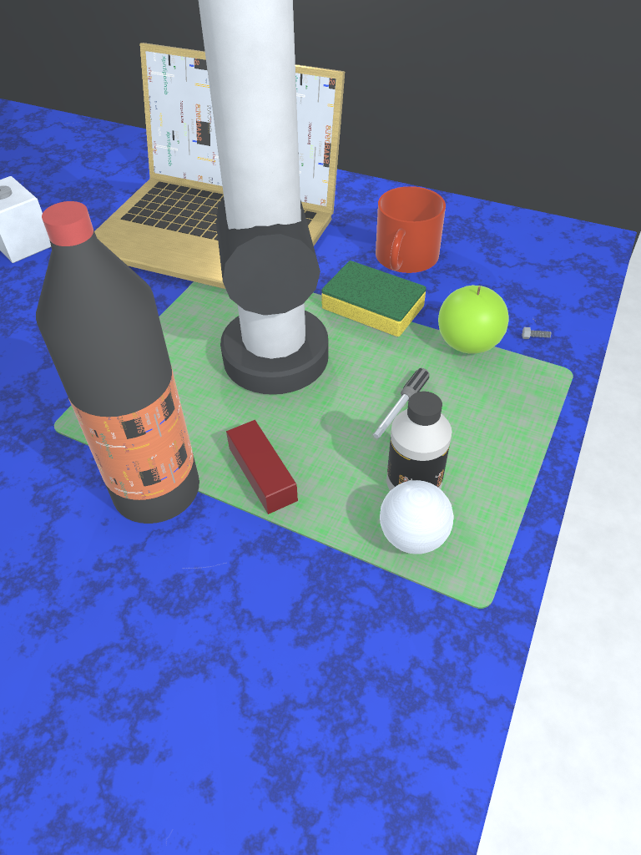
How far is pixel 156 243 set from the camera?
95.8 centimetres

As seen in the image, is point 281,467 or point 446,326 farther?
point 446,326

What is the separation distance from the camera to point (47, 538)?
2.171ft

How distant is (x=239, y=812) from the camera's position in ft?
1.65

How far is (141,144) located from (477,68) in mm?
565

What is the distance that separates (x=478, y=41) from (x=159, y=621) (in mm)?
891

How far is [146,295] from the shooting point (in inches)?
20.35

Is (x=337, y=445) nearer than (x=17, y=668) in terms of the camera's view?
No

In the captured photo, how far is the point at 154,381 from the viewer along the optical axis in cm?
55.0

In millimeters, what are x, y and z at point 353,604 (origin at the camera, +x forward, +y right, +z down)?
(611, 29, 158)

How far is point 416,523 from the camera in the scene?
0.59 m

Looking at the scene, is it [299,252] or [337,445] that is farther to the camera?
[337,445]

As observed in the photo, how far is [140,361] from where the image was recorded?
1.723 ft

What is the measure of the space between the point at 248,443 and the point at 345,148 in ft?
2.33

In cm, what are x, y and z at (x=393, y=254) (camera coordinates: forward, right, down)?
(86.9, 9.2, -21.9)

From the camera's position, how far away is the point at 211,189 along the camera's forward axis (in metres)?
1.05

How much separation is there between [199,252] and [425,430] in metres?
0.48
